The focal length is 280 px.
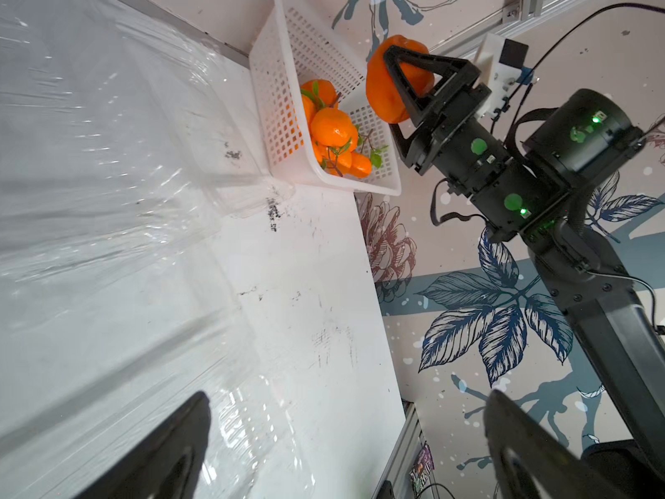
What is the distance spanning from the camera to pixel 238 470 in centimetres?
31.0

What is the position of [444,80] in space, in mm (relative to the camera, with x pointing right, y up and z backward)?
(104, 146, -249)

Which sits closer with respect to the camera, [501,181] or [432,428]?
[501,181]

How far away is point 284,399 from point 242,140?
34.0cm

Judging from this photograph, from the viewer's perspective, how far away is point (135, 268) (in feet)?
0.873

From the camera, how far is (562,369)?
1.720 ft

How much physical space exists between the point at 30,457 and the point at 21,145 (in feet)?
0.673

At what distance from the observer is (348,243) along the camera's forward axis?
0.602 meters

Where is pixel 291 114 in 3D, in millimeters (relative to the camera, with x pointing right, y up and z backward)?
(-53, 168, -373)

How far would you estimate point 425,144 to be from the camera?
27.5cm

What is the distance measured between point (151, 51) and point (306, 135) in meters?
0.187

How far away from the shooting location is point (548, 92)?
492mm

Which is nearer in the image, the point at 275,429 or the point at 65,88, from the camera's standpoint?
the point at 65,88

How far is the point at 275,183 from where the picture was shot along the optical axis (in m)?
0.446

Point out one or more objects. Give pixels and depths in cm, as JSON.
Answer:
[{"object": "white perforated basket", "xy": [277, 108], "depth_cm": 39.7}]

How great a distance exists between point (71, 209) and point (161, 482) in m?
0.249

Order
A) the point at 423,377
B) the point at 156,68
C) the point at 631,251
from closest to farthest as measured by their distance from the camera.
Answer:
the point at 156,68
the point at 631,251
the point at 423,377

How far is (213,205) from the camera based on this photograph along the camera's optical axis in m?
0.345
